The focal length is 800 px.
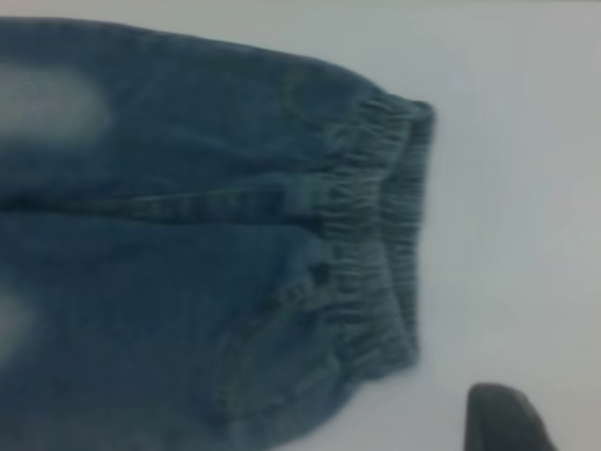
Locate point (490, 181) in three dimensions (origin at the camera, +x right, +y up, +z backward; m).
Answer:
(0.133, 0.031, -0.563)

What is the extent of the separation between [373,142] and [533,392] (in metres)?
0.211

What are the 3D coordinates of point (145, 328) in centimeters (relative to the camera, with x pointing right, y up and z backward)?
(-9.8, -6.5, -50.3)

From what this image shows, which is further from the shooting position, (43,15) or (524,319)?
(43,15)

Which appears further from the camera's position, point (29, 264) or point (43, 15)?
point (43, 15)

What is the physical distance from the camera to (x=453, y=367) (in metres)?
0.476

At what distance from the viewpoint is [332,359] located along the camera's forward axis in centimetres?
47.5

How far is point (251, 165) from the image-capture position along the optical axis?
0.575 meters

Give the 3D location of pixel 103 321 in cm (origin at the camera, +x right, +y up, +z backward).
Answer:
(-12.6, -6.2, -50.9)

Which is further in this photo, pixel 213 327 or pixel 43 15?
pixel 43 15

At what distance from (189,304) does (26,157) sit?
0.629 ft

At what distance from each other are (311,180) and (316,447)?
0.619 ft

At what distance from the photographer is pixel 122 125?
619 mm

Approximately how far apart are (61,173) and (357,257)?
0.232 m

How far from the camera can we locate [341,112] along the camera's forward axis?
604mm

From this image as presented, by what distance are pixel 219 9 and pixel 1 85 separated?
20.1 cm

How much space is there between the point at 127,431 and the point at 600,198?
34.2cm

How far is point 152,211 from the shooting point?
55.5 cm

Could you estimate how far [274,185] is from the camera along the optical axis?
55.8cm

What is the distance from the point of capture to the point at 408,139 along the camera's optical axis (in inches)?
23.04

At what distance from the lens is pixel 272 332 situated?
0.492m
